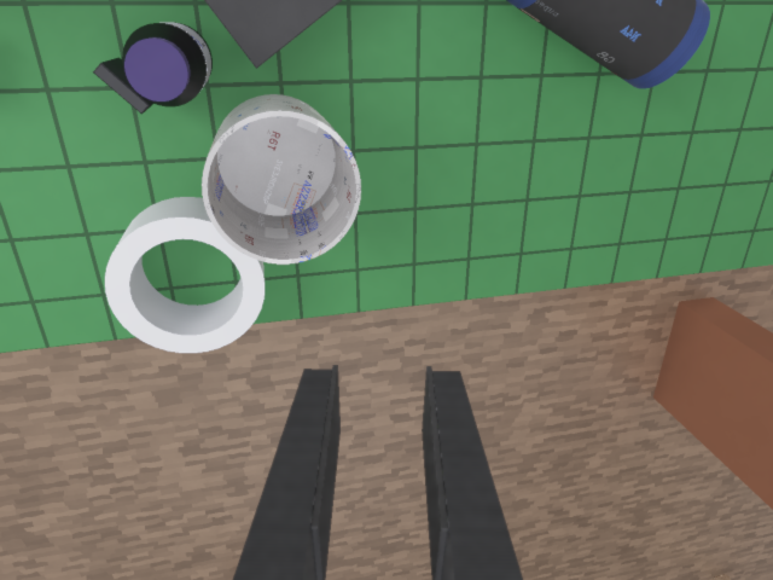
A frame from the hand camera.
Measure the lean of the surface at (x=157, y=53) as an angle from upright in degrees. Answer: 90°
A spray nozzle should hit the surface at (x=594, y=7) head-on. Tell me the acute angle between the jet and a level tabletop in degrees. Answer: 61°
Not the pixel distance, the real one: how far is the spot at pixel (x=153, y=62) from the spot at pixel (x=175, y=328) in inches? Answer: 7.7 in
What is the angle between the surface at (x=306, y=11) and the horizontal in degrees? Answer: 0°
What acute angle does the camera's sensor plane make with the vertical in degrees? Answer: 61°
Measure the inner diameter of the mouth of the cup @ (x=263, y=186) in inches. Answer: 3.5 in
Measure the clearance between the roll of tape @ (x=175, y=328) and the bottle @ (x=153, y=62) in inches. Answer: 2.9 in
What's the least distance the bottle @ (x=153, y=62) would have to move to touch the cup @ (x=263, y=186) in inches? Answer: 0.9 in
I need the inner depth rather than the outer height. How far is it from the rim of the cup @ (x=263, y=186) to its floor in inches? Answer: 3.3 in
